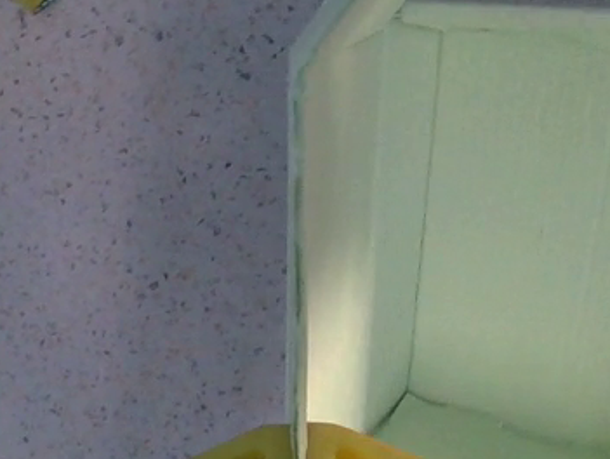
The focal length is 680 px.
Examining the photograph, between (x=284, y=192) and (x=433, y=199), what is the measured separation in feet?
0.193

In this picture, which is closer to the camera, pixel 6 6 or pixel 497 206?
pixel 497 206

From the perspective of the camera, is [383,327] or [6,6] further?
[6,6]

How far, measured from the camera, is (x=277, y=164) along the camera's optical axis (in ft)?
0.837

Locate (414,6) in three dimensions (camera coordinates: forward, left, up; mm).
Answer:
(195, -32, 65)

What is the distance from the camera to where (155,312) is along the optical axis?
0.292 m

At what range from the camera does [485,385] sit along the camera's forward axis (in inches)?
9.47

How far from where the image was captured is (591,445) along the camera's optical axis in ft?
0.763

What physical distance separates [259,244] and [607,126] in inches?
5.15

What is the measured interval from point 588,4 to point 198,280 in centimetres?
17.5

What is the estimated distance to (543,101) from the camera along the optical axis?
20.9cm

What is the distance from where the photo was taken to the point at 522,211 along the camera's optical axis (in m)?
0.221

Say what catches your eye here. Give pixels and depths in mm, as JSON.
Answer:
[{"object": "tray", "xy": [570, 275], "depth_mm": 221}]

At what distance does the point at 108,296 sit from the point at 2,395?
90 millimetres

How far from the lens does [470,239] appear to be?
9.00 inches

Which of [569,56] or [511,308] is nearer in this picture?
[569,56]

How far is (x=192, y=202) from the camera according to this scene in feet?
0.887

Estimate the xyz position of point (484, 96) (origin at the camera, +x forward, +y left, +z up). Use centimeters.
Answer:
(21.4, -5.6, 4.2)
